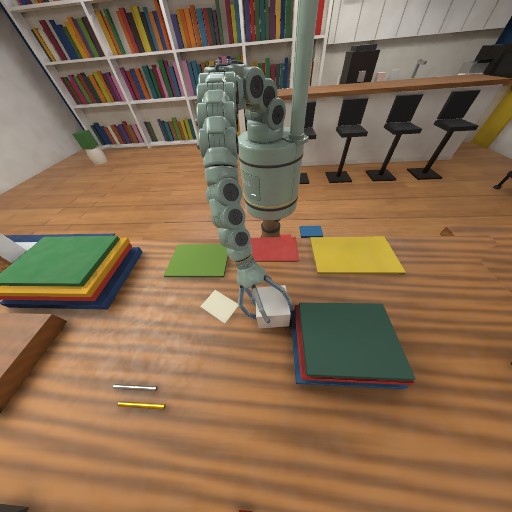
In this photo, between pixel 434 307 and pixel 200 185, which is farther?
pixel 200 185

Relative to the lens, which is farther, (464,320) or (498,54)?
(498,54)

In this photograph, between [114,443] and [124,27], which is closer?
[114,443]

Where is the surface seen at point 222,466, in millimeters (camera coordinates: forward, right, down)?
(444, -82, 517)

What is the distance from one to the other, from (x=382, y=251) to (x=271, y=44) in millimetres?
4506

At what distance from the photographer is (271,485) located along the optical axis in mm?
420

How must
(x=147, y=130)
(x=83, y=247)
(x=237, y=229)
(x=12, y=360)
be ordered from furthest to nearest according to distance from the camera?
(x=147, y=130) → (x=83, y=247) → (x=12, y=360) → (x=237, y=229)

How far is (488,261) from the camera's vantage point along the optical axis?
2.553 feet

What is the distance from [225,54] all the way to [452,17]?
3.85 meters

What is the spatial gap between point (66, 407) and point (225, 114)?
3.058ft

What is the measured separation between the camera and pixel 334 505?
1.300ft

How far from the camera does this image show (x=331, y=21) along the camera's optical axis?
3.08 meters

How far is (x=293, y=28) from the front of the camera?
2.98 meters

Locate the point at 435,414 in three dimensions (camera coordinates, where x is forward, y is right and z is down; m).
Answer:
(0.480, 0.476, 0.420)

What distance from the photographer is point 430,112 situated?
2648mm

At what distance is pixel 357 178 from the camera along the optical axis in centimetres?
288.8

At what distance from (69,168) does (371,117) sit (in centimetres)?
594.3

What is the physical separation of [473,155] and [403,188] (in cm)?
189.3

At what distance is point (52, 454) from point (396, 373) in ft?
3.01

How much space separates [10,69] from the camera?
3.47 m

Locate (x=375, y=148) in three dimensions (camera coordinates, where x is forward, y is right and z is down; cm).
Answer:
(303.5, 200.5, -180.4)

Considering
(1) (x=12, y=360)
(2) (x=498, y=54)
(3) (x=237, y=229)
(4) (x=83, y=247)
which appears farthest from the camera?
(2) (x=498, y=54)

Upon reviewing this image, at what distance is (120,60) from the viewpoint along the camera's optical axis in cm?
349.8
